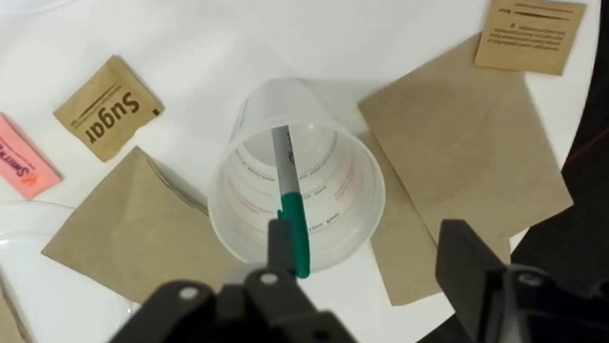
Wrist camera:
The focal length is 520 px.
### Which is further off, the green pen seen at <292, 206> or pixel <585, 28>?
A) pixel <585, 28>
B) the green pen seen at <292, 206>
A

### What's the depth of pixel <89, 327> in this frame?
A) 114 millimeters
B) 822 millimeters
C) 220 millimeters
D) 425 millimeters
D

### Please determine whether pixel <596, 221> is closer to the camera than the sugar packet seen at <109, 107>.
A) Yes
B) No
B

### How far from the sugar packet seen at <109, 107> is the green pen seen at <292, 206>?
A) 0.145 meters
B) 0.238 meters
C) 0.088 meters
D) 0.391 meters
A

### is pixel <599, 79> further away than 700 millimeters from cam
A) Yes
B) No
A

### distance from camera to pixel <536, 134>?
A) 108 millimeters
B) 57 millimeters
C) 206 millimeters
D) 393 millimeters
D

